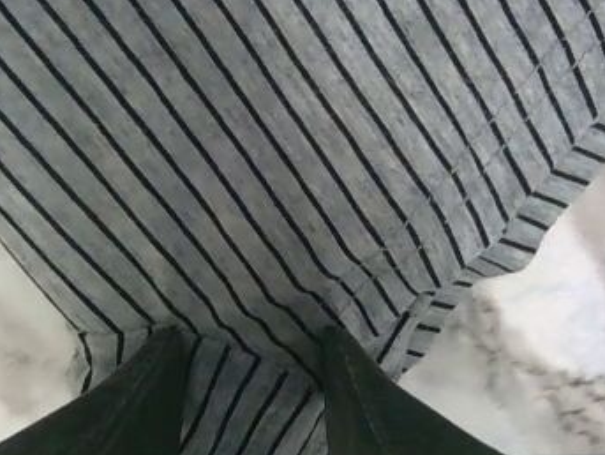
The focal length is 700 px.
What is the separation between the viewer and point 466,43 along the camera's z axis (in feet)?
0.453

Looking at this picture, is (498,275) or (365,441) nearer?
(365,441)

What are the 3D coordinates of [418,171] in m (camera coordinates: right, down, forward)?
(0.024, -0.011, 0.144)

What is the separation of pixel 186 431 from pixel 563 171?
0.100m

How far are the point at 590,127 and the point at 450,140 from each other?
0.030 metres

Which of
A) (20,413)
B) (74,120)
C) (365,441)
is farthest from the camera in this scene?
(20,413)

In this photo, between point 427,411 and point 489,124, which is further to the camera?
point 489,124

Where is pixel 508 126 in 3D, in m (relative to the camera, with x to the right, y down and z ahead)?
(0.042, -0.021, 0.144)

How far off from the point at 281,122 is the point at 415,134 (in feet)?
0.090

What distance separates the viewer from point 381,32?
0.443 ft

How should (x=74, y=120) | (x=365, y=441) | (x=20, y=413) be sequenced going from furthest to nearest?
(x=20, y=413) > (x=74, y=120) > (x=365, y=441)

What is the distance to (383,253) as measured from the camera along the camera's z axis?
14.8cm

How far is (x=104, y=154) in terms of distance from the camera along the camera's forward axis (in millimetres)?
134

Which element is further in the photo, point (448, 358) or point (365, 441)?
point (448, 358)

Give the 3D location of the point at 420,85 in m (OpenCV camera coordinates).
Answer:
(0.023, -0.028, 0.139)

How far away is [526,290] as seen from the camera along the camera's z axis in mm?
159

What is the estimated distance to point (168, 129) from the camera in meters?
0.135

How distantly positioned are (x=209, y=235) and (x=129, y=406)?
2.00 inches

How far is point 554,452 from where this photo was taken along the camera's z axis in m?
0.176

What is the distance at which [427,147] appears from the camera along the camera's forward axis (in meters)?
0.143

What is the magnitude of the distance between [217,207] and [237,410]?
0.047m

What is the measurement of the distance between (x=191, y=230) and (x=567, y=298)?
0.087 meters

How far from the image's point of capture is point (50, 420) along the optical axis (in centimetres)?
9.2
